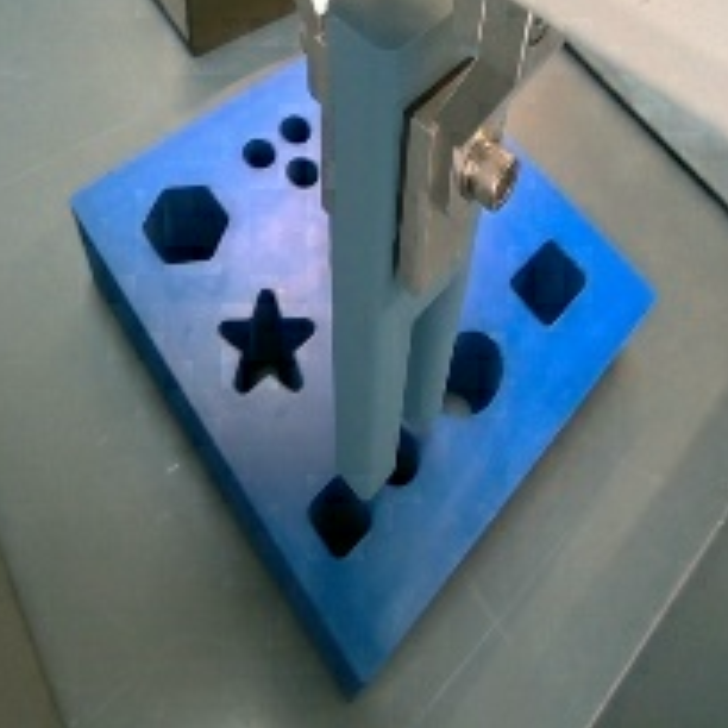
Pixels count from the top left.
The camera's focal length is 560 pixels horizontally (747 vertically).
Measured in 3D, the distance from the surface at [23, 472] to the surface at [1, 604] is 5 cm.
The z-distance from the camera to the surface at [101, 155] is 36 cm.
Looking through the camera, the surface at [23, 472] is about 28 cm away.
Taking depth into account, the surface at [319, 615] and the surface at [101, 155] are 27 cm apart.
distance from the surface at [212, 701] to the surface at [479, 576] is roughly 14 cm
